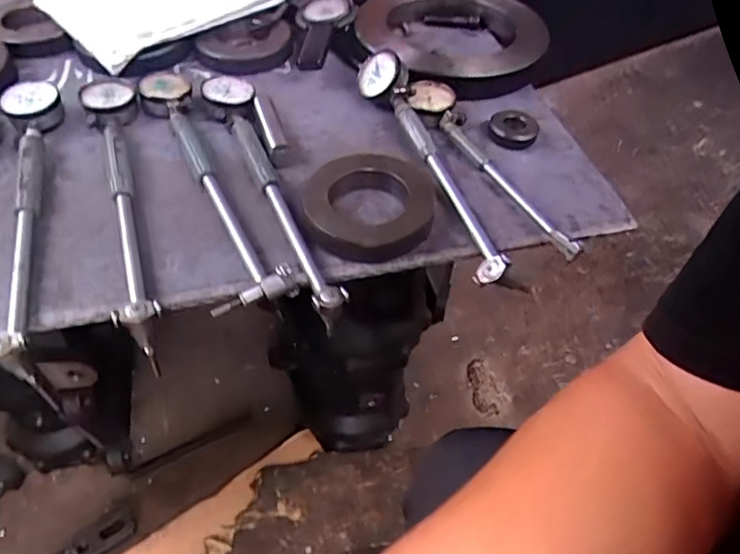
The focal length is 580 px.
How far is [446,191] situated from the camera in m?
0.551

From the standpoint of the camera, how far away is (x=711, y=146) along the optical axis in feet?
4.551

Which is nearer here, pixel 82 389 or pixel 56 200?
pixel 56 200

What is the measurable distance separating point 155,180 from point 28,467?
564 mm

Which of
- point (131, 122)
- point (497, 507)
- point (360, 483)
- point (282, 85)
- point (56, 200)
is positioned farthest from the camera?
point (360, 483)

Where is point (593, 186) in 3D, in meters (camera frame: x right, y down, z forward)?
(0.223, -0.090, 0.573)

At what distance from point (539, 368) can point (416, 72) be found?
1.843 ft

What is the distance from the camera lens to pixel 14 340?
0.403 metres

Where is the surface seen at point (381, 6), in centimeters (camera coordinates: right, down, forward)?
(1.5, -33.7, 71.5)

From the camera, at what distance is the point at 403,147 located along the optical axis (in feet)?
2.048

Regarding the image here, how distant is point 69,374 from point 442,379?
56.5 centimetres

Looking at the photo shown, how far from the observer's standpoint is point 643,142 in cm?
142.1

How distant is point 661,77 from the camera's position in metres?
1.609

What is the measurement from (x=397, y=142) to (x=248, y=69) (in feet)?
0.645

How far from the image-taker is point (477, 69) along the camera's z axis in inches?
25.71

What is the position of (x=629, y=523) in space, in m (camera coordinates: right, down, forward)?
(0.121, 0.115, 0.268)

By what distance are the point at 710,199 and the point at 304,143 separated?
1.071 m

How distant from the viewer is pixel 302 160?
1.913 ft

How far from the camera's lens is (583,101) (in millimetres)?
1518

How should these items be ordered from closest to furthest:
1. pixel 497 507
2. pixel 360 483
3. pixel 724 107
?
pixel 497 507
pixel 360 483
pixel 724 107

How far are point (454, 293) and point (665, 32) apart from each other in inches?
40.94

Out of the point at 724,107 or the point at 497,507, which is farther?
the point at 724,107

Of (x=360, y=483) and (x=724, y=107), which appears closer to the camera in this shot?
(x=360, y=483)
